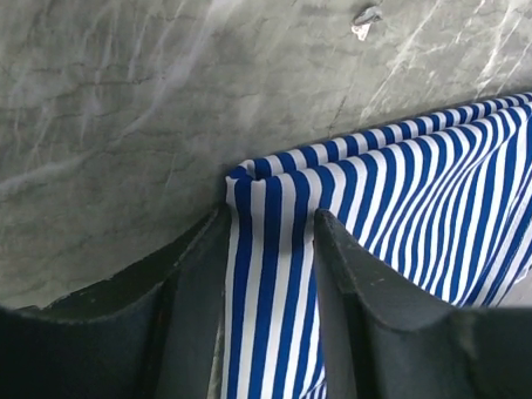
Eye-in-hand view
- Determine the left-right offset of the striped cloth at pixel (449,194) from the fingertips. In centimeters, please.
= right 8.2
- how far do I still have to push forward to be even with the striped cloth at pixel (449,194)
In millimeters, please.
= 47
